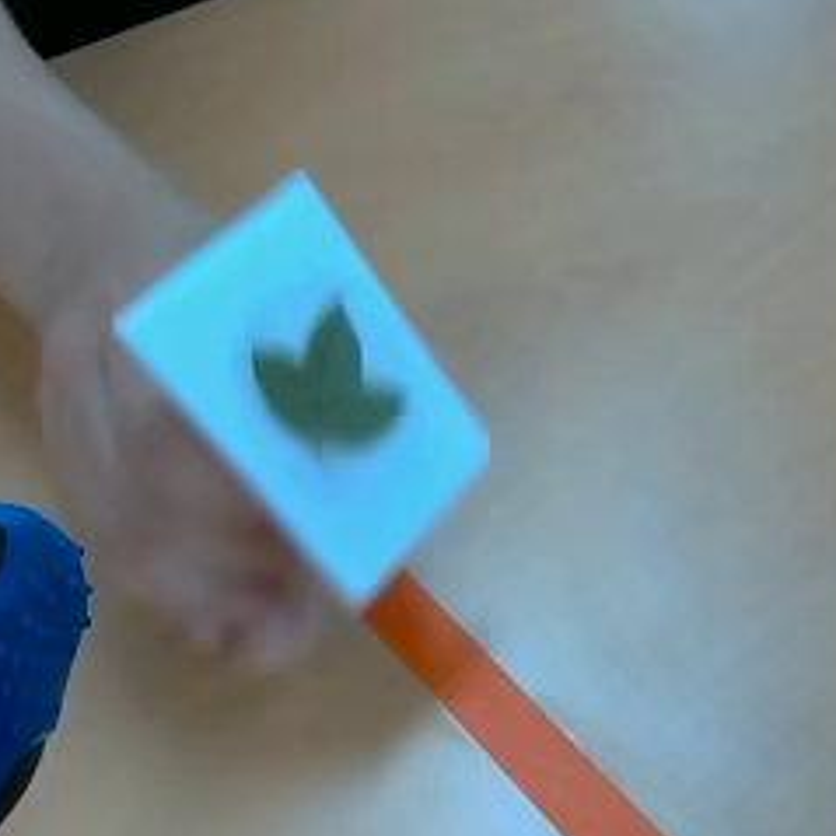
<question>Length of the white card (cm)? No need to be exact.</question>
<answer>9cm or so.</answer>
<question>What is the distance between the camera and the white card (cm)? No need to be exact.</question>
<answer>Somewhere near 33cm.</answer>
